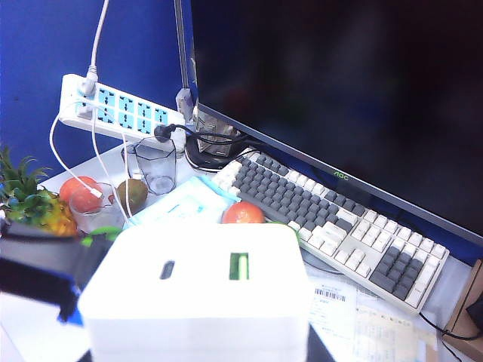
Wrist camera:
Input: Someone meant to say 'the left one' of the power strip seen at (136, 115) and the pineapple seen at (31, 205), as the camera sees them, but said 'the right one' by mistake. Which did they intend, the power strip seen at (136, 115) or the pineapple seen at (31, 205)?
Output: the pineapple
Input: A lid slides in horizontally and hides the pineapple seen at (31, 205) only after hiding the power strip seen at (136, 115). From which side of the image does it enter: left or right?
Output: right
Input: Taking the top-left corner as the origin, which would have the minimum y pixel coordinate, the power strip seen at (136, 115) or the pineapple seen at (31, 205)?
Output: the power strip
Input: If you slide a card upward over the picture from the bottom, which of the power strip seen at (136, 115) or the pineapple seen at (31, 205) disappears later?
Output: the power strip
